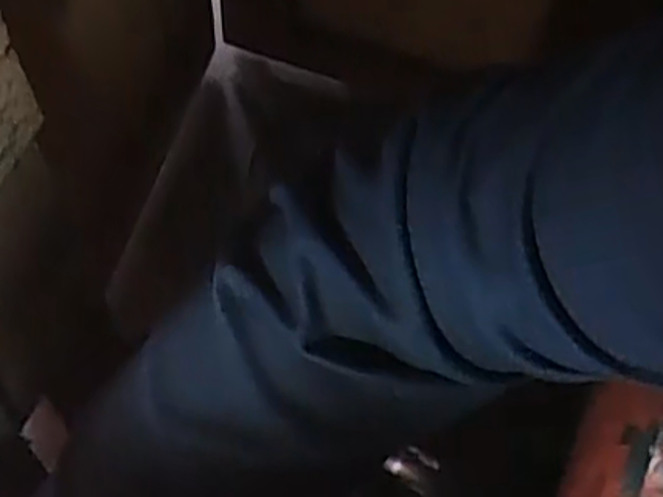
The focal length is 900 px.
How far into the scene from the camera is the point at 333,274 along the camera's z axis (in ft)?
0.97

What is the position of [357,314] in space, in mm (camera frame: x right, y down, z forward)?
(9, 22, 301)

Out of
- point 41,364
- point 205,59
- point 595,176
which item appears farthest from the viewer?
point 205,59

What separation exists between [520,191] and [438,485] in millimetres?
183

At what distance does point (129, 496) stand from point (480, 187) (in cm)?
17.3

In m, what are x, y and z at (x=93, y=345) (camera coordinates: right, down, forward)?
(-0.262, 0.107, 0.983)

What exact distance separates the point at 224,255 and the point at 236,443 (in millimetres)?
704

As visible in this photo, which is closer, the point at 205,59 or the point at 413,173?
the point at 413,173

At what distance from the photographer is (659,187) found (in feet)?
0.77

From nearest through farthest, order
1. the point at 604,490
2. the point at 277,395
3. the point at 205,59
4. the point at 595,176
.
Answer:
the point at 595,176 → the point at 604,490 → the point at 277,395 → the point at 205,59

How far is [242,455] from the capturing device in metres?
0.32

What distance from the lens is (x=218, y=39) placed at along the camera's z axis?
1218mm

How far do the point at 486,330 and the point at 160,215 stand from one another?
28.21 inches

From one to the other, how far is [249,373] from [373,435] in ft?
0.18

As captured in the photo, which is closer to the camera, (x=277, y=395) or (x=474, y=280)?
(x=474, y=280)

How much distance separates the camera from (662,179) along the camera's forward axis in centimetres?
23.3

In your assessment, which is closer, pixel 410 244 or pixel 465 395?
pixel 410 244

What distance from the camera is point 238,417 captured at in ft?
1.02

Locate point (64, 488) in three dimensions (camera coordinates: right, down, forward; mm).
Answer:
(-96, 86, 319)

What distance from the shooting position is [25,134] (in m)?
0.55

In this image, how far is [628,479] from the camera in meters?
0.28

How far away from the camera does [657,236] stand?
0.784ft
